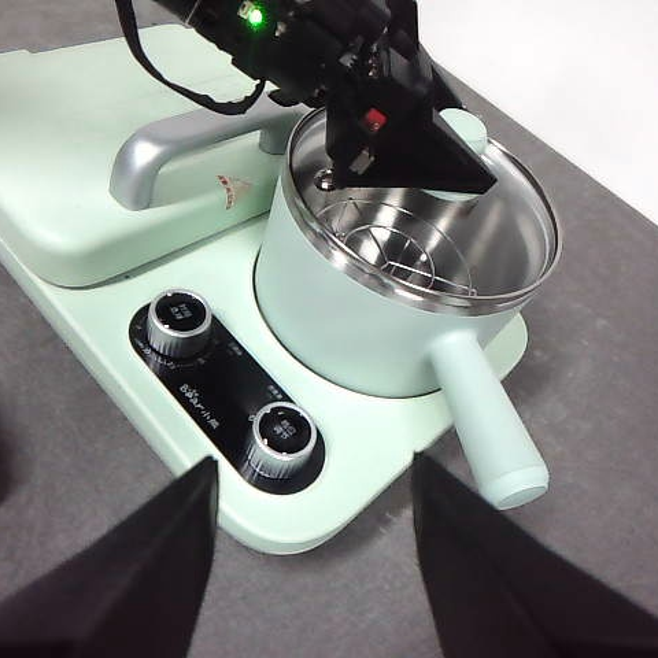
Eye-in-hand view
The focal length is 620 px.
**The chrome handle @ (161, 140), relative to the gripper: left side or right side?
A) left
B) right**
A) left

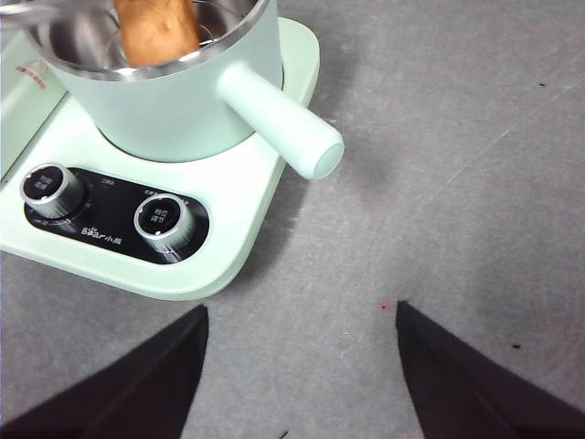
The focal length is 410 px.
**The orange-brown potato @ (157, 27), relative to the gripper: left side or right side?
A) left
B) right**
A) left

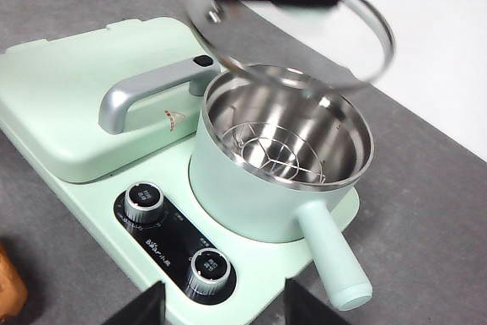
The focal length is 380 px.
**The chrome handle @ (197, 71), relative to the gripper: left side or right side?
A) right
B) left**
B) left

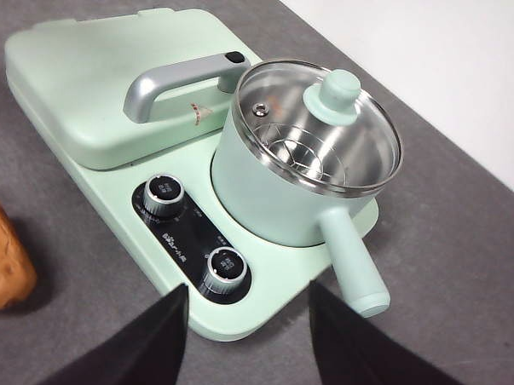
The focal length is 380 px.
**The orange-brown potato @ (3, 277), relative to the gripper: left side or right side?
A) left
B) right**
A) left

